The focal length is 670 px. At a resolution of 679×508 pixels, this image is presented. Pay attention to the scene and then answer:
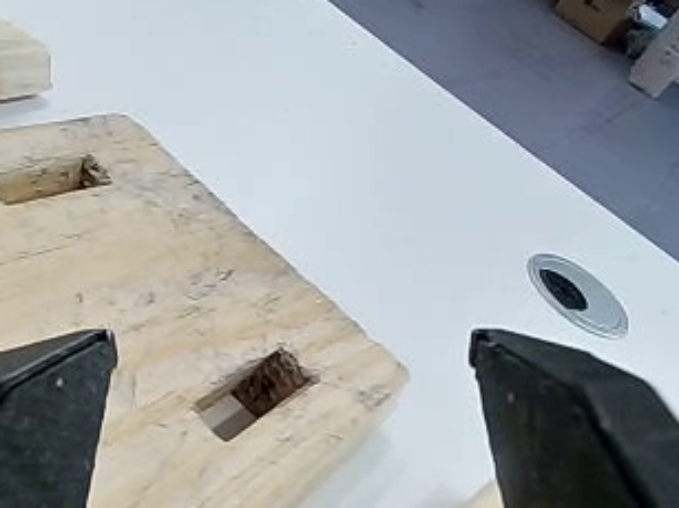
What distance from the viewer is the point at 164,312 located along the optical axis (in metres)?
0.176

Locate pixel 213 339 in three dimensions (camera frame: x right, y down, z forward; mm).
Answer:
(-34, 23, 176)

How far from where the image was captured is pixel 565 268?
1.207 ft

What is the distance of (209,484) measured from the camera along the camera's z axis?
0.144 m

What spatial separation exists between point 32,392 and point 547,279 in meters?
0.309

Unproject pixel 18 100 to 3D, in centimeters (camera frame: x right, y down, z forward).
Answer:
(-12.6, -6.0, 26.3)

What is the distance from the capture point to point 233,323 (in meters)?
0.184

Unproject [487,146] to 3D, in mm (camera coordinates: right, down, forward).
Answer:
(95, -68, 446)

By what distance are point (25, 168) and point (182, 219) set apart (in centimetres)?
4.7

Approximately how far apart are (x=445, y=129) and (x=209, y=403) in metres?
0.310

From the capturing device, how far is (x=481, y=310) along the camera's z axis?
0.299 m

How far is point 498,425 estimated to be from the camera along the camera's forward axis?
94mm

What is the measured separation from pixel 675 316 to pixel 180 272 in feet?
0.999

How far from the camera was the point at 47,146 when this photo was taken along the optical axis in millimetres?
207

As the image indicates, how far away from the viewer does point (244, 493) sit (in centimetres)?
14.7

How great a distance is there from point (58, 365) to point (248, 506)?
8.0 centimetres

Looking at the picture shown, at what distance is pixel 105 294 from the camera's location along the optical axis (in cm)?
17.1

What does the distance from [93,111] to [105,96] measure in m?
0.015
